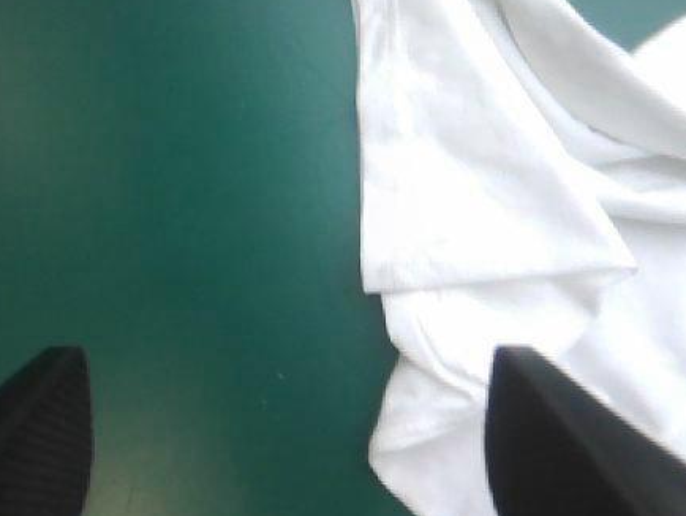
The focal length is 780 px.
Query: At what distance from the camera does the spot at (108, 409) appear (millimeters)? Number only.
Result: 361
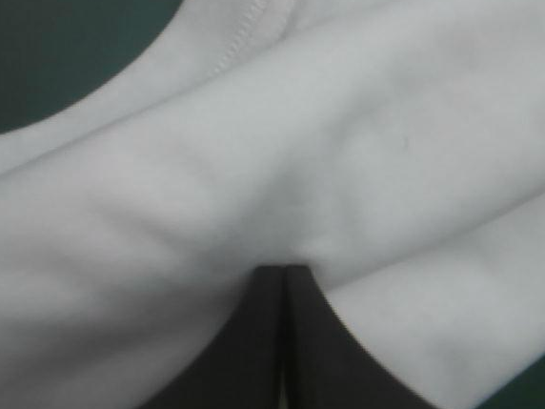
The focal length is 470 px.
Query: At what distance from the camera does the spot at (514, 239) appear (millimeters)? Number only.
Result: 140
